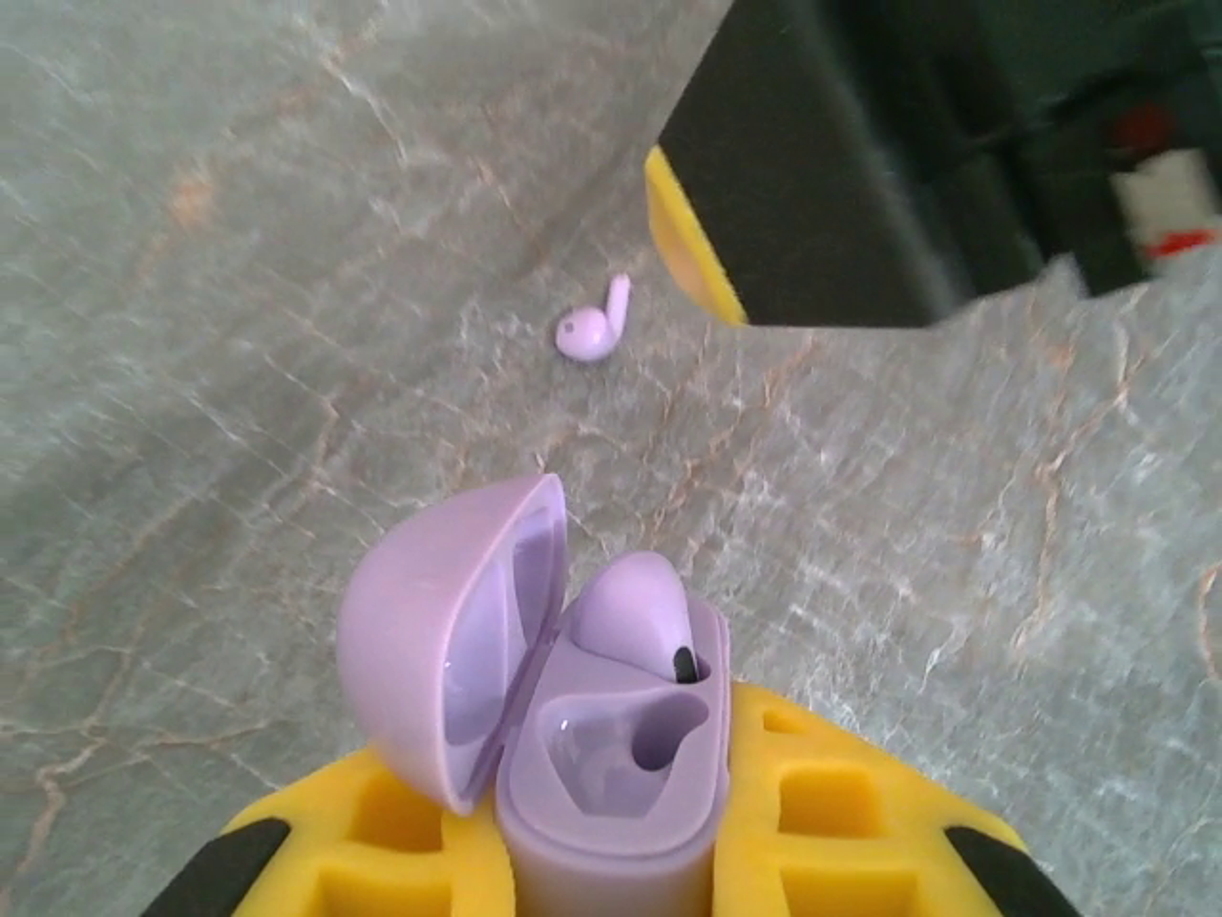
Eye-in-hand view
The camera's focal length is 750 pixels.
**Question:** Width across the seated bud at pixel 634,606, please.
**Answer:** 1.2 centimeters

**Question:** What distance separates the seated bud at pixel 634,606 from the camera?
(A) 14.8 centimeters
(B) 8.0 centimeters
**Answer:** B

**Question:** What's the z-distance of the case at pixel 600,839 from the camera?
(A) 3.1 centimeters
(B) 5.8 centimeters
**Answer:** B

